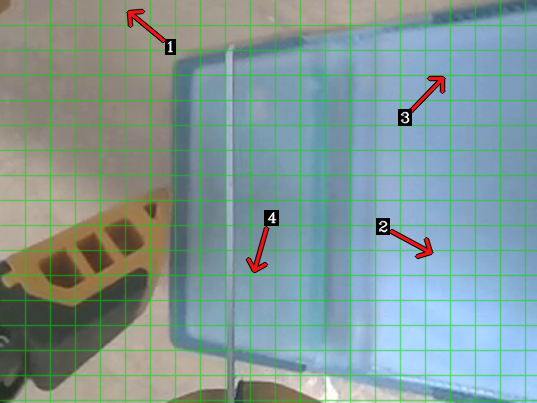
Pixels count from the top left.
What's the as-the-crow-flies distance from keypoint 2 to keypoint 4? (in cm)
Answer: Roughly 6.1 cm
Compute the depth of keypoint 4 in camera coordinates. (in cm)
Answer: Roughly 22.5 cm
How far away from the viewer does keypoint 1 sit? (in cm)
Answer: Roughly 27.7 cm
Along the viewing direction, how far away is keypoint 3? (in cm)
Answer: Roughly 18.8 cm
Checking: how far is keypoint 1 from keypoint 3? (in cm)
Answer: Roughly 14.3 cm
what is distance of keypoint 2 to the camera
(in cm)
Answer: Roughly 18.9 cm
